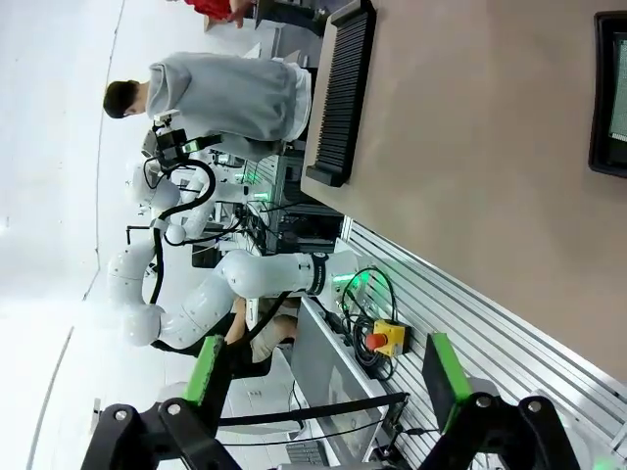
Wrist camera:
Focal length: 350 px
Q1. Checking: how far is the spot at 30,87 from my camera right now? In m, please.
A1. about 3.235 m

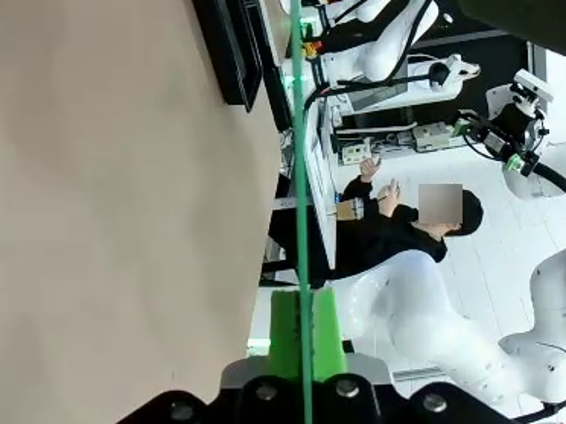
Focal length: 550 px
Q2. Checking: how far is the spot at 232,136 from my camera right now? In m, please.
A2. about 0.688 m

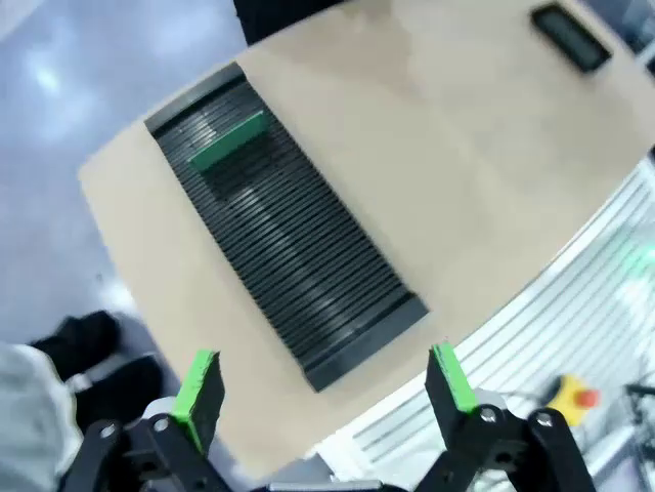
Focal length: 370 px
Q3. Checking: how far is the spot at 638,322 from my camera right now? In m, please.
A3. about 0.617 m

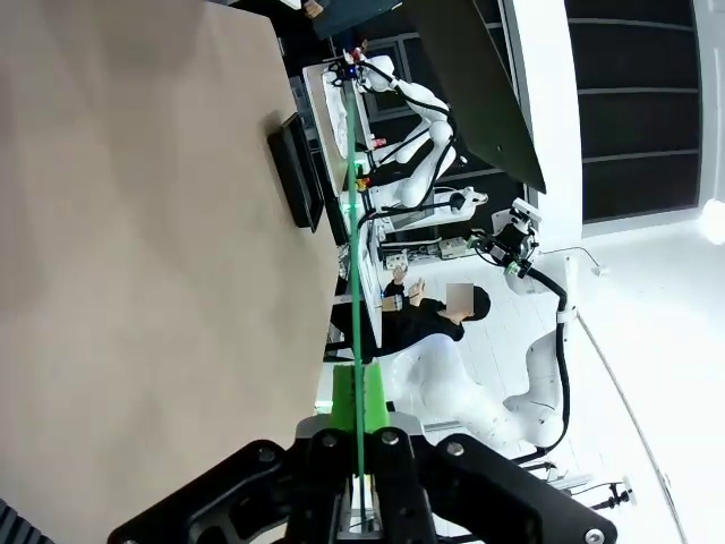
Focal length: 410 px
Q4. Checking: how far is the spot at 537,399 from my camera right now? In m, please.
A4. about 0.994 m

